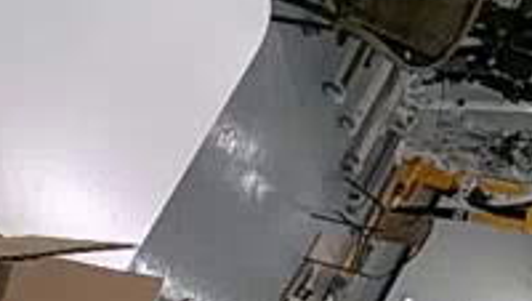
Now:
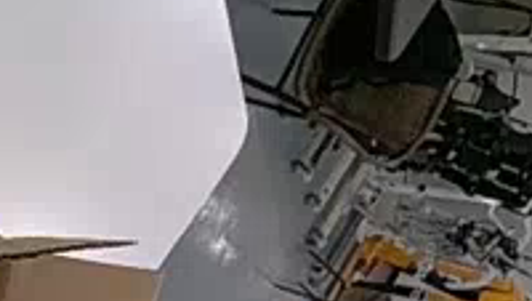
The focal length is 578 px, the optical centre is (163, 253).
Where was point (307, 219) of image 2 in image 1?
[341, 145]
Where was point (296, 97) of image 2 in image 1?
[322, 4]
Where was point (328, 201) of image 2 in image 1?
[362, 123]
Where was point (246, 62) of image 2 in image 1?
out of view
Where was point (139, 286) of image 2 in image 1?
moved
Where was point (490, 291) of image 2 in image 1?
out of view
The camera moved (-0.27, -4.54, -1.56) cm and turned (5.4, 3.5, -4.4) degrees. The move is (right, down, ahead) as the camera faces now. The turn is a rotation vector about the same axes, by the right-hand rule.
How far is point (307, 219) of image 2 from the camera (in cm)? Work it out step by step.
Match in image 1: (341, 145)
Lens distortion: small
With the camera's turn undone = (341, 145) rotated by (-5.4, -3.5, 4.4) degrees = (307, 214)
Parallax in y = 214 − 219 = -5 px, too small to triangulate
Depth by eye ≈ 409.6 cm
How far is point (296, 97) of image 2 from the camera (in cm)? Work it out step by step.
Match in image 1: (322, 4)
Lens distortion: small
With the camera's turn undone = (322, 4) rotated by (-5.4, -3.5, 4.4) degrees = (296, 80)
Parallax in y = 80 − 97 = -17 px
Pixels from centre = 80 − 253 = -173 px
Depth = (focal length × move down − pixels from centre × move ahead) / parallax = (578 × (-4.54) − (-173) × (-1.56)) / (-17) = (-2624.12 − 269.88) / (-17) = -2894 / (-17) = 170.2 cm
